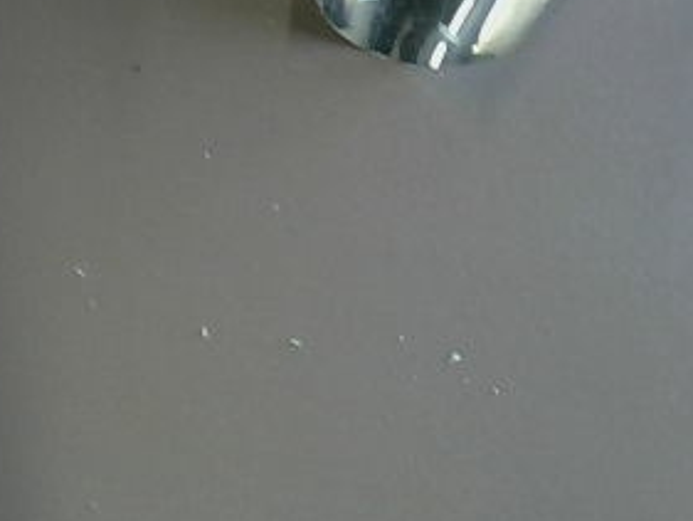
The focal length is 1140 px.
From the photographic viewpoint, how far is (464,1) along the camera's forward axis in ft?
1.103

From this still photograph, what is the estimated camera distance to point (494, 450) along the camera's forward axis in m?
0.371

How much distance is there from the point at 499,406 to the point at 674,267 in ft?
0.234

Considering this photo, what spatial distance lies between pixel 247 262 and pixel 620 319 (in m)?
0.121

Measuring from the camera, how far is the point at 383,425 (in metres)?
0.365

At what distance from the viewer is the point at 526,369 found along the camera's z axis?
0.370m

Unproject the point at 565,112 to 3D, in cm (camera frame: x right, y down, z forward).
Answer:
(6.8, -4.6, 36.3)

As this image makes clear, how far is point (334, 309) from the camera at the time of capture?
35.9 cm

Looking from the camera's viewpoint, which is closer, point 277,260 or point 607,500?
point 277,260

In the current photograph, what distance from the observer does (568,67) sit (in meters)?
0.361

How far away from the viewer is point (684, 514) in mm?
382

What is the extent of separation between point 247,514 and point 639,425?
0.431 ft

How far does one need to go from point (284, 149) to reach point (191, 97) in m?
0.032

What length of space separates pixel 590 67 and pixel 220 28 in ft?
0.376

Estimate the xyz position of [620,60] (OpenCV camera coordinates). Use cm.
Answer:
(8.4, -6.1, 36.3)

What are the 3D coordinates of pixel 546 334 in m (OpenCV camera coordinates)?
(0.064, 0.024, 0.369)

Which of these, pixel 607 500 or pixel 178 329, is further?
pixel 607 500

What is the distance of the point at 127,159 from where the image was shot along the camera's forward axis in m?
0.345

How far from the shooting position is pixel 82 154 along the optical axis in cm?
34.3

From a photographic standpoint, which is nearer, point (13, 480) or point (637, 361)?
point (13, 480)

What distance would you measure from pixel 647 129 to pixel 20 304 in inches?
7.96
